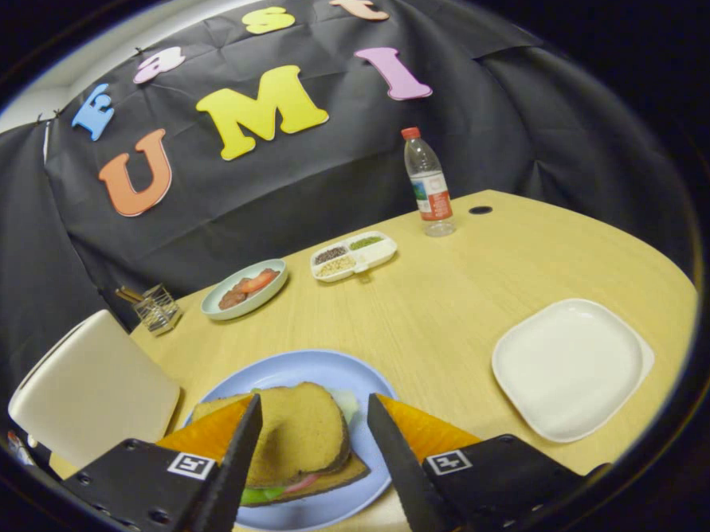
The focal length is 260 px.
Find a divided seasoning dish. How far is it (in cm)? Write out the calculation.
Pixel: (365, 250)
Edges: (310, 271), (393, 240)
Size in pixels = sqrt((393 - 310)^2 + (271 - 240)^2) = 89 px
Real size: about 17.1 cm
Distance = focal length * real size / size in pixels = 260 * 17.1 / 89 = 50.0 cm
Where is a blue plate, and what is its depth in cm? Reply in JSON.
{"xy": [333, 369], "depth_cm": 22.5}
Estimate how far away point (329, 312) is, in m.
0.35
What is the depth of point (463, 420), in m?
0.13
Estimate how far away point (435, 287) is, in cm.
31.4
